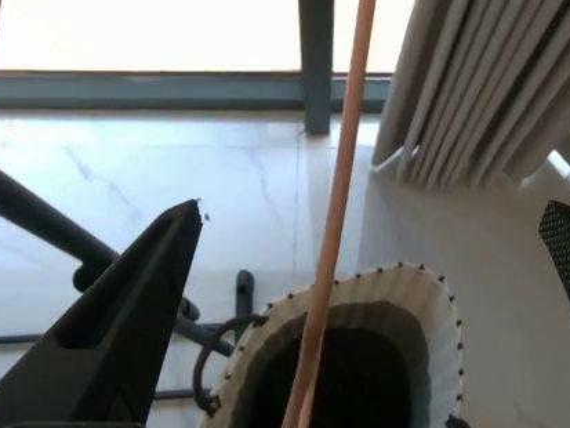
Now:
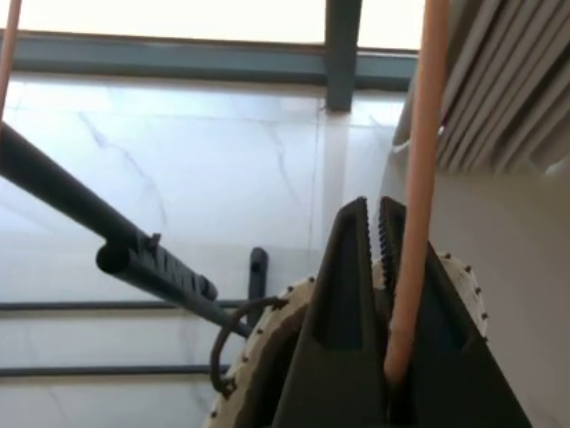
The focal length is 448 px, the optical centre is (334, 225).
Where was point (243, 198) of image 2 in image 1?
[228, 222]
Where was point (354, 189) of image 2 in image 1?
hidden
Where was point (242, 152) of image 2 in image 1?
[225, 178]
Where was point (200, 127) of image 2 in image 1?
[183, 156]
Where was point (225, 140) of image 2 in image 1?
[208, 166]
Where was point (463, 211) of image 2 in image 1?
[443, 226]
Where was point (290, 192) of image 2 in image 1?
[273, 215]
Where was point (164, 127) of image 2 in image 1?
[148, 157]
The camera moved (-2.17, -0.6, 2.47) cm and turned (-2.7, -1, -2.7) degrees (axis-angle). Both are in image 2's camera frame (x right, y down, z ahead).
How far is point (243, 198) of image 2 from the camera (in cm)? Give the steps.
Same point in image 1: (228, 222)
Lens distortion: small
With the camera's turn undone = (228, 222) rotated by (2.7, 1, 2.7) degrees = (237, 196)
Parallax in x = 237 − 243 = -6 px, too small to triangulate
Depth by eye ≈ 107.4 cm
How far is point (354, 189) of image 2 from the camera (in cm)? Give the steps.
Same point in image 1: hidden, so can't triangulate
Depth by eye ≈ 107.7 cm
